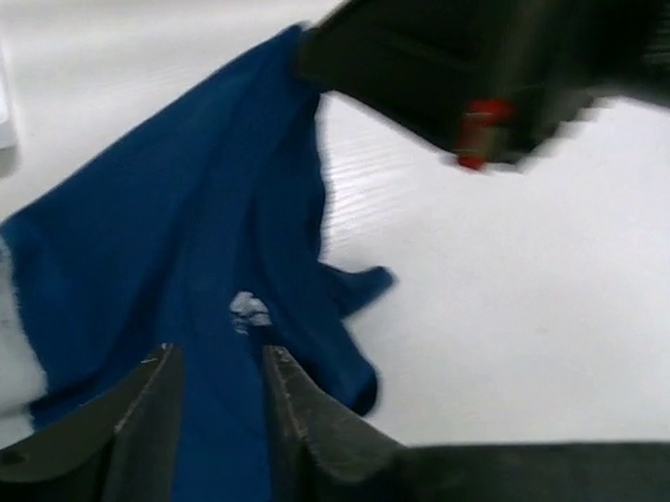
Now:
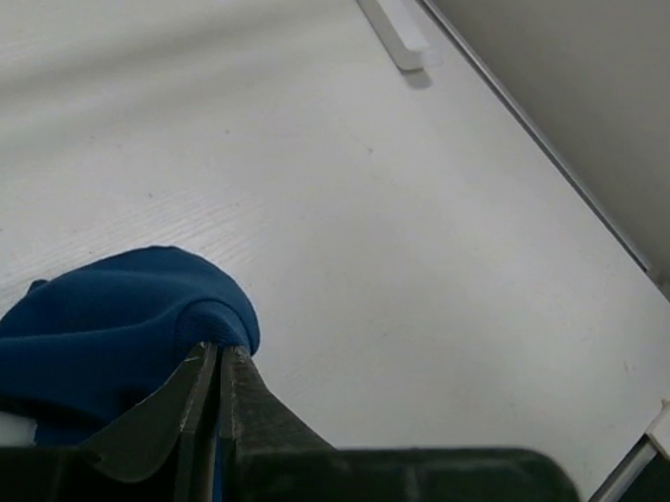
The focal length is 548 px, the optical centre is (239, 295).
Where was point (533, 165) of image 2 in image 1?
out of view
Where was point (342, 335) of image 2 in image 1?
[492, 319]
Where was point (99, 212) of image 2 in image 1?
hidden
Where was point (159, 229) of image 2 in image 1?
[324, 161]
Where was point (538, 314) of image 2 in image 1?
out of view
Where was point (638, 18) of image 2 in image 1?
out of view
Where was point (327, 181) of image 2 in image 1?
hidden
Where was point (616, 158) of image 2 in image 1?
out of view
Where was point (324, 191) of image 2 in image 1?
hidden
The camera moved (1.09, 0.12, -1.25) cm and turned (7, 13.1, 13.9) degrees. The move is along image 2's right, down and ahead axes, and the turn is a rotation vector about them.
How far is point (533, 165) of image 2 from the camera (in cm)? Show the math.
In image 1: out of view, so can't triangulate
Depth by eye ≈ 51.5 cm
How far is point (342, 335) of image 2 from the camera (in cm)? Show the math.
In image 1: (492, 319)
Lens distortion: small
With the camera's turn undone = (492, 319) rotated by (-7, -13.1, -13.9) degrees = (361, 339)
Disparity in x = 361 - 342 = 19 px
Pixels from centre = 361 - 239 = 122 px
Depth = (focal length · move right - pixels from centre · move ahead) / disparity = (548 · 1.09 - 122 · (-1.25)) / 19 = (597.32 - (-152.5)) / 19 = 749.82 / 19 = 39.5 cm
